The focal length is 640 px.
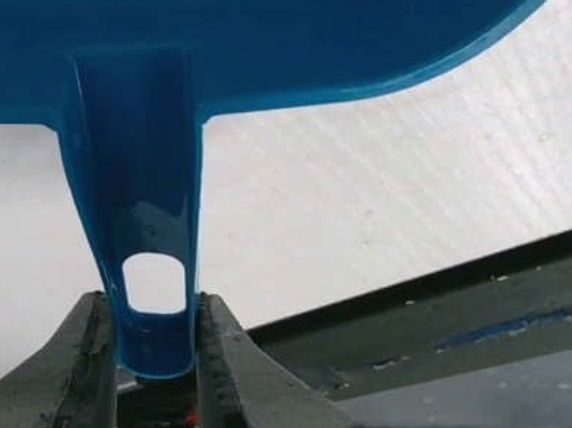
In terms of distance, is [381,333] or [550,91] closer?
[550,91]

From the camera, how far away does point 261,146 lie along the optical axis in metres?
0.18

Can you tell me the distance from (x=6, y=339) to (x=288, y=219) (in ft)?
0.51

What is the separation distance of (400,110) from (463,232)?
8.3 cm

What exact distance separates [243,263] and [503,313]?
0.497 ft

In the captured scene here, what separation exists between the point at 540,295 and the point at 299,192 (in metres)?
0.16

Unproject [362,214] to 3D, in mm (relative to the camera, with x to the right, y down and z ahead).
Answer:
(24, 0, 219)

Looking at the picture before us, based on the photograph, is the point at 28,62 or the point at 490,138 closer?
the point at 28,62

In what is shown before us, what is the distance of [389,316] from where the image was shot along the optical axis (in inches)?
12.55

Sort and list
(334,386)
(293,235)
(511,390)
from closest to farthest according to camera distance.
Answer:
(293,235), (334,386), (511,390)

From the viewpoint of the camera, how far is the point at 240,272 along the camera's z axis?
0.24 meters

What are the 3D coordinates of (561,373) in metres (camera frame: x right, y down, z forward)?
(0.170, 0.101, 0.438)

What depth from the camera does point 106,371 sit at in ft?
0.29

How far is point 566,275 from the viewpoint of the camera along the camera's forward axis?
0.30 meters

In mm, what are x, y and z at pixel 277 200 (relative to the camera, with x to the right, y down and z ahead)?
(-4, -4, 203)

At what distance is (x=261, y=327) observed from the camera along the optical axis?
32.0 cm

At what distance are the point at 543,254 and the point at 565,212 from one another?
48mm

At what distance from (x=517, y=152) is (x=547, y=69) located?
37 millimetres

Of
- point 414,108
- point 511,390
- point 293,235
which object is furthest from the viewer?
point 511,390

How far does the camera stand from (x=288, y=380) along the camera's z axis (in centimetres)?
9.1

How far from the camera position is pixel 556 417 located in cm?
57.2

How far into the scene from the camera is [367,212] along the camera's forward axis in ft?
0.72

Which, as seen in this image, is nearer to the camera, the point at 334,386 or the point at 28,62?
the point at 28,62
